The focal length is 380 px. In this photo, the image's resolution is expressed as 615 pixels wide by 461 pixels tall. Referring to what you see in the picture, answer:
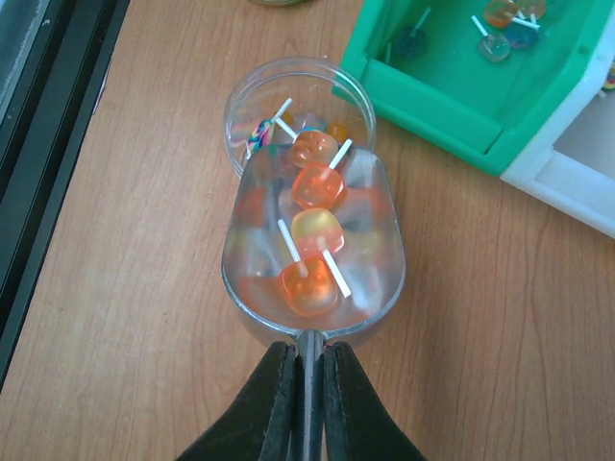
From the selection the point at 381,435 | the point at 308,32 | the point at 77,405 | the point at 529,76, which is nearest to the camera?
the point at 381,435

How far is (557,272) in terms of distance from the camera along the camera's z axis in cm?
25.0

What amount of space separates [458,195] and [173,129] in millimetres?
204

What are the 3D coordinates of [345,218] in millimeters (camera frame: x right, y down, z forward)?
(13, -4, 136)

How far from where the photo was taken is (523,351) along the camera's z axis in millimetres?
237

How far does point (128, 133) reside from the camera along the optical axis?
26.0 centimetres

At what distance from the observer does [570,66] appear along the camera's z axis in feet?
0.640

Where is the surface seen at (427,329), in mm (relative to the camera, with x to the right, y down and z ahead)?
(76, 63, 238)

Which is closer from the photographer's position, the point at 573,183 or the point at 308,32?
the point at 573,183

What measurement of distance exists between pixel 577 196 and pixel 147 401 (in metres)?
0.285

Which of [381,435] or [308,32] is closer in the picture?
[381,435]

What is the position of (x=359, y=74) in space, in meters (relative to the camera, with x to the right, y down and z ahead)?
(0.032, -0.095, 0.230)

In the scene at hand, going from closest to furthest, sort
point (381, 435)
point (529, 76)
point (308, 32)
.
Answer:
point (381, 435) → point (529, 76) → point (308, 32)

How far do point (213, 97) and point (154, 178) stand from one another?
0.236ft

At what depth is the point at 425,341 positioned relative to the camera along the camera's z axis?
23.7 centimetres

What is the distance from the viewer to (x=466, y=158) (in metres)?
0.237

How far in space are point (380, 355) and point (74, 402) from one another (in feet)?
0.608

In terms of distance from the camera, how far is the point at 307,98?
10.17 inches

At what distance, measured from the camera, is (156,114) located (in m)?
0.264

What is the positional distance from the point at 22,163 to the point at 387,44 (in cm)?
27.0

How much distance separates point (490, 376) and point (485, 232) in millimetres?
92

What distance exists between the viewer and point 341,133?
24.9 centimetres

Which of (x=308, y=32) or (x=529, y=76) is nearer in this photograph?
(x=529, y=76)
